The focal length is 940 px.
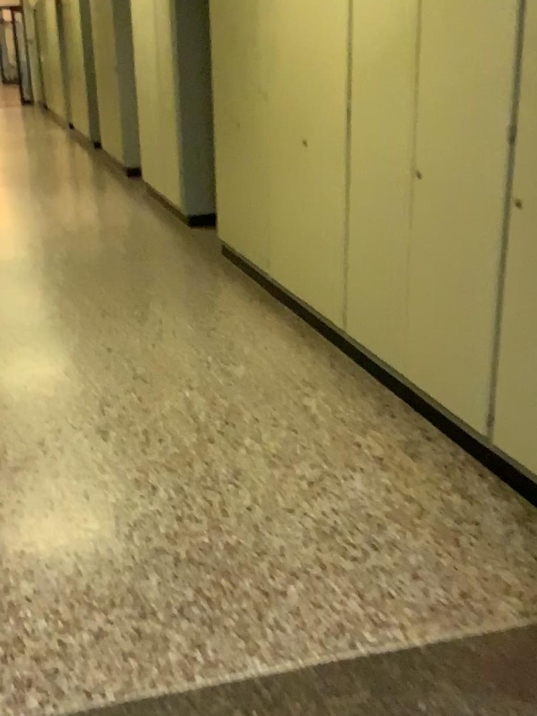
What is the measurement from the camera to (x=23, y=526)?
10.1 ft

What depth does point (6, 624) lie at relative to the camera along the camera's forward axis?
253 cm

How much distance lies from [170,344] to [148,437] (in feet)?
3.78

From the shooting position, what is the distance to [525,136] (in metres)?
2.84

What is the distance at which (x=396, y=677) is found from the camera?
2286 mm

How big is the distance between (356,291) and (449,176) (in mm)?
1050

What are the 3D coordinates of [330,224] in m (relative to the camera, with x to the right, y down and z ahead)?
(0.29, -0.63, 4.51)

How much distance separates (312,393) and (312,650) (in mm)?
1867

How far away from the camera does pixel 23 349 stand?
4.82 m

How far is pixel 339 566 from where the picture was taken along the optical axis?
9.13 ft

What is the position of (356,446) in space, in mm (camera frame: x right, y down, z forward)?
(338, 342, 3613)

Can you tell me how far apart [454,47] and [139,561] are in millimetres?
1963

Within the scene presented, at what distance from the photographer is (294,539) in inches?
116

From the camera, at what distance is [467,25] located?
3.10m

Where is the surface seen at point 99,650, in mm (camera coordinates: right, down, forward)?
(-443, 770, 2405)

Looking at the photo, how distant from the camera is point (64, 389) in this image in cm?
428
